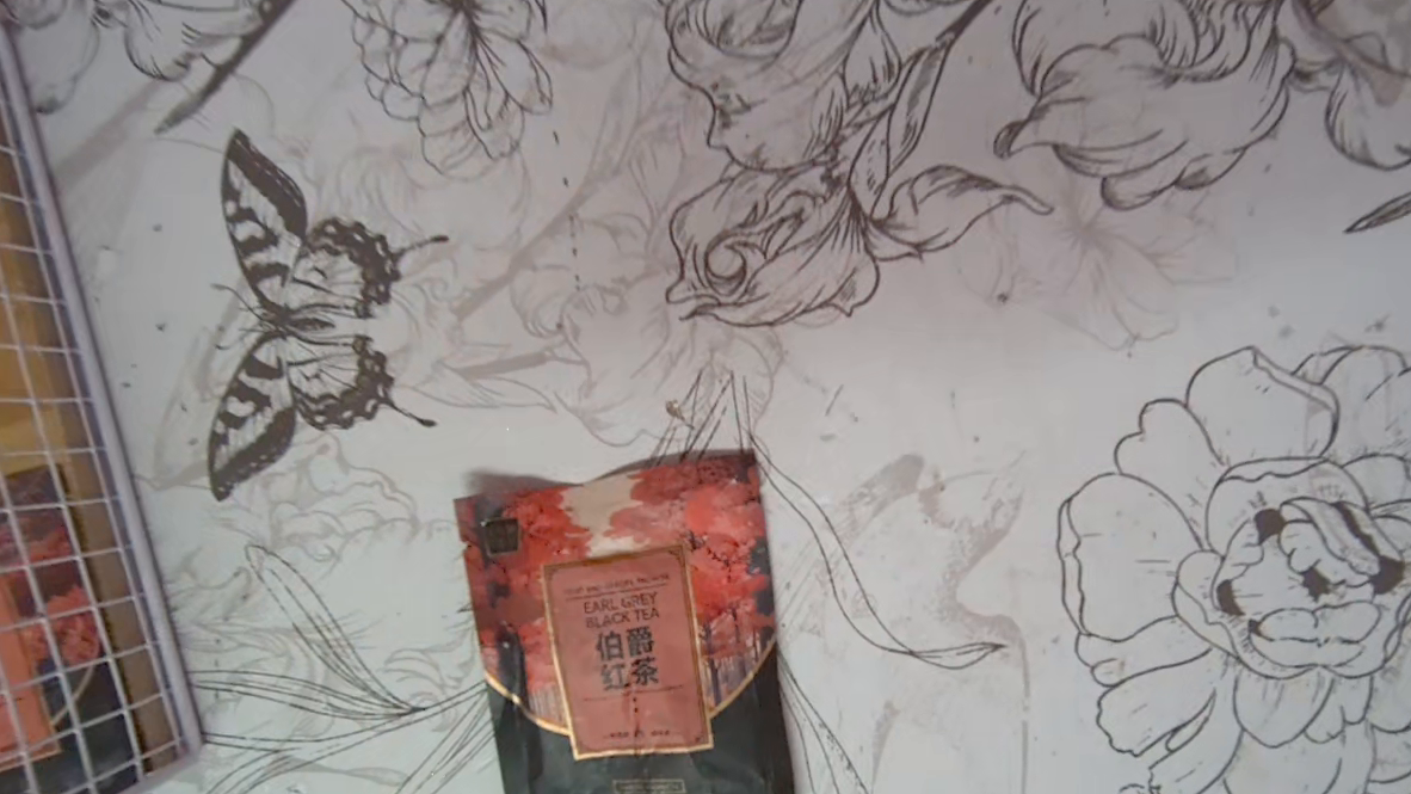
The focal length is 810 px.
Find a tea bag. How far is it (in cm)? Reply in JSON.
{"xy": [622, 648], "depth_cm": 20.7}
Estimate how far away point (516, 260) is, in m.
0.21
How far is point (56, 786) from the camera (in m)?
0.22
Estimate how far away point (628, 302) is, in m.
0.21
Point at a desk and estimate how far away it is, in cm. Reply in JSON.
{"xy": [1078, 297], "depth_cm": 19.5}
